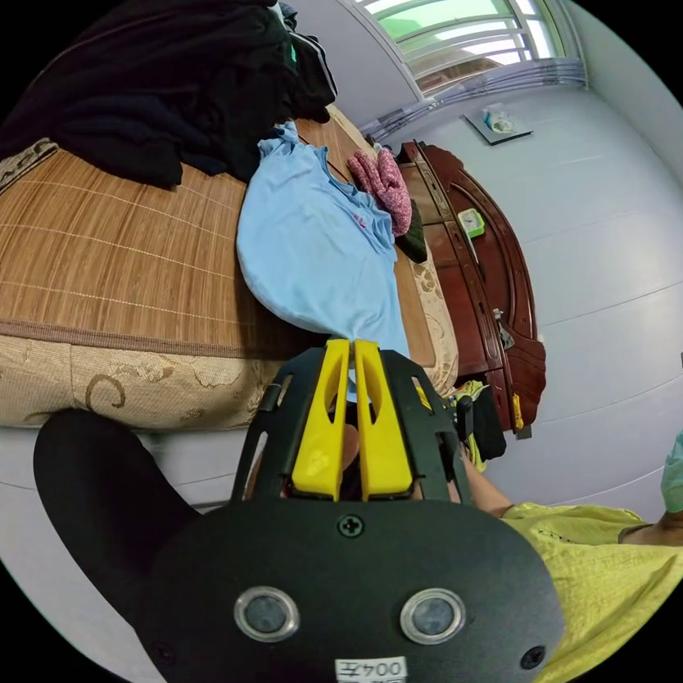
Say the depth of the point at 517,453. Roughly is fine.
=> 109 centimeters
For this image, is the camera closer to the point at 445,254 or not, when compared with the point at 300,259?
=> no
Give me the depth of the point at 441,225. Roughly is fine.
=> 126 centimeters
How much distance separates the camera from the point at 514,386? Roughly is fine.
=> 106 centimeters
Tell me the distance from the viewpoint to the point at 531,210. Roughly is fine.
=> 109 centimeters
